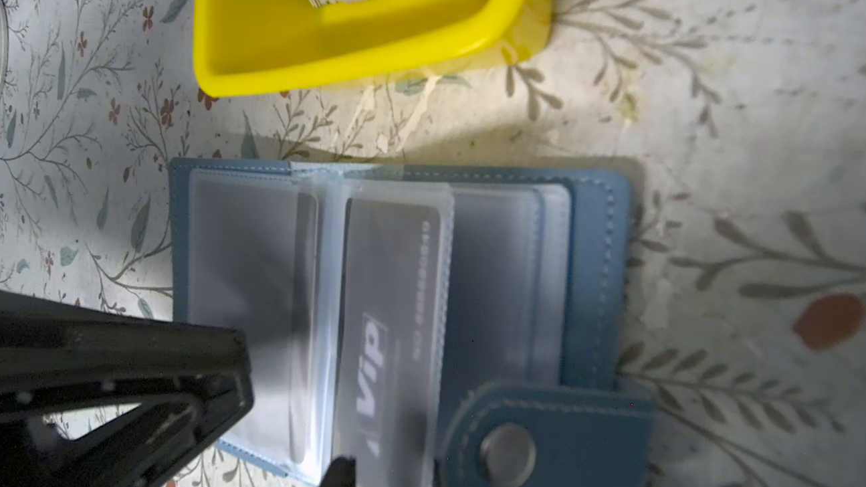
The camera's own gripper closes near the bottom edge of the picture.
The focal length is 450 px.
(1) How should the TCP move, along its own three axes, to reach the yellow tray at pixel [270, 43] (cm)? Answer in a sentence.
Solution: Measured from the fingertips in the gripper's own frame, the yellow tray at pixel [270, 43] lies 3.9 cm left, 7.4 cm up and 8.0 cm forward.
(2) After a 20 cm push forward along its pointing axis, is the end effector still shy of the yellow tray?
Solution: no
